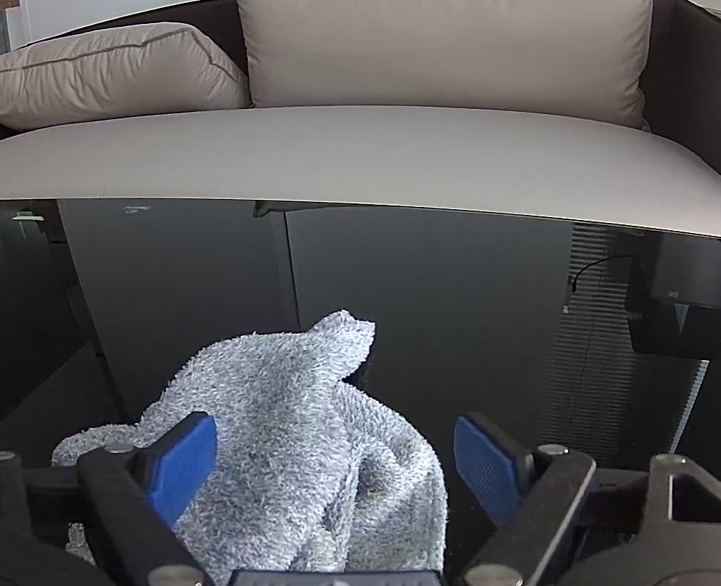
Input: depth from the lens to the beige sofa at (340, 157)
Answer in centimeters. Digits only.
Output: 74.9
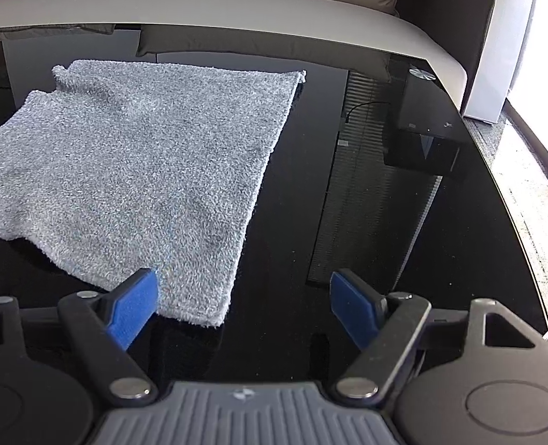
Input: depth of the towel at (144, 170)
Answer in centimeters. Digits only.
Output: 24.7
